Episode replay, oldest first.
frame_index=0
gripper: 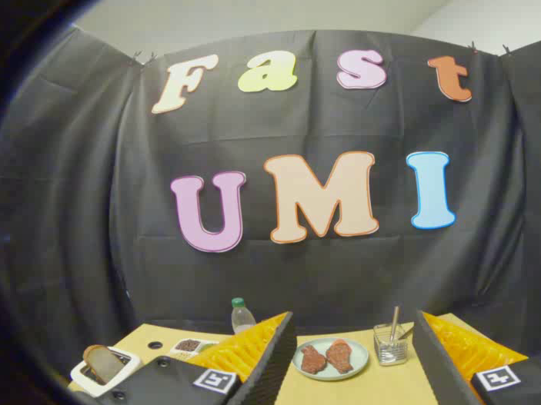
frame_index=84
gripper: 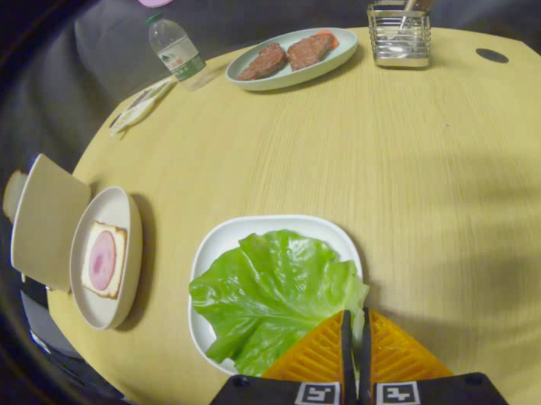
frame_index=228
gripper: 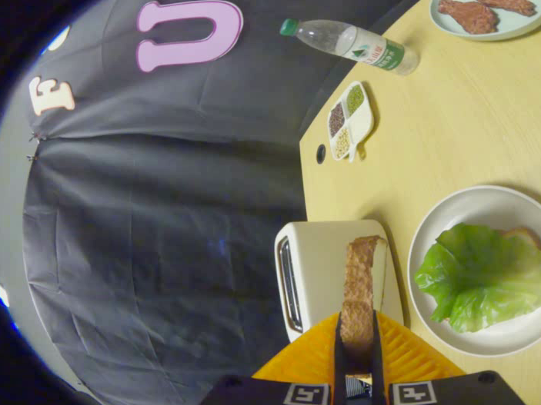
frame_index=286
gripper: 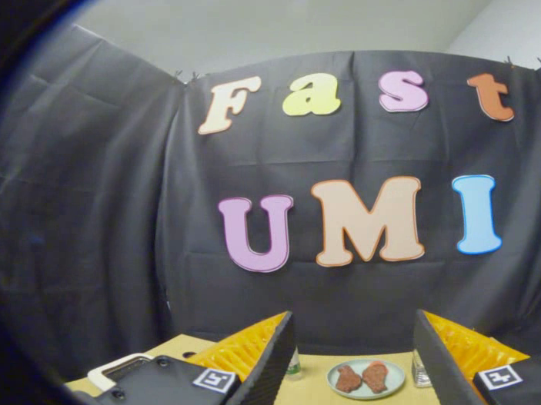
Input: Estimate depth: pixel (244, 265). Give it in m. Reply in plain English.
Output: Around 0.926 metres.
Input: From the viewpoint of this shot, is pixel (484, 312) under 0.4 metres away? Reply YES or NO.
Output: NO
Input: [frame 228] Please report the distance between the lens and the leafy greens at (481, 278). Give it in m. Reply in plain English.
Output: I'd estimate 0.168 metres.
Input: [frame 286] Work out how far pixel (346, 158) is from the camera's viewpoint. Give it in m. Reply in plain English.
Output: I'd estimate 0.847 metres.
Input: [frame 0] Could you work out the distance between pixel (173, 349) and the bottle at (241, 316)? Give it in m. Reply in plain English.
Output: Best guess: 0.318 metres.
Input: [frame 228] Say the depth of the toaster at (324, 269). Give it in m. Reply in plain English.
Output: That's 0.303 metres.
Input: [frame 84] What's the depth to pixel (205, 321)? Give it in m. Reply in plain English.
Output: Maybe 0.186 metres.
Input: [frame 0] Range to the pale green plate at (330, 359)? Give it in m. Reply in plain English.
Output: Looks like 0.531 metres.
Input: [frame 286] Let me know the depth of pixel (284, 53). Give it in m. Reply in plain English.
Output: Somewhere near 1.556 metres.
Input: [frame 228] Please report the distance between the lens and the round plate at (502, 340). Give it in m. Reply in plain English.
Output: Around 0.137 metres.
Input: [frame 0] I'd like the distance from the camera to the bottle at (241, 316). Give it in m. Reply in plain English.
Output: 0.572 metres or so.
